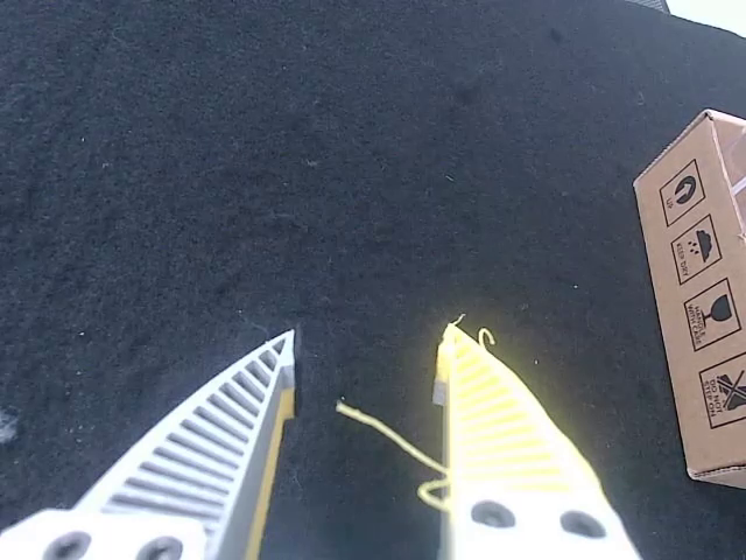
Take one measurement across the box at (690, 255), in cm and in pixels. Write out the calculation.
Actual size ~ 15.3 cm
Endpoints: (690, 125), (690, 475)
Apparent size = 475 - 125 = 350 px
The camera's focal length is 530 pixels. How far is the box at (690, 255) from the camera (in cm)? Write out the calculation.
Distance = focal length * actual size / apparent size = 530 * 15.3 / 350 = 23.2 cm
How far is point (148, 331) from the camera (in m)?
0.187
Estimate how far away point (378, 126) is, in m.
0.265
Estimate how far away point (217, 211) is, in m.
0.219
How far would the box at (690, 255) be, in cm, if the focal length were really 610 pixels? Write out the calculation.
Distance = focal length * actual size / apparent size = 610 * 15.3 / 350 = 26.7 cm
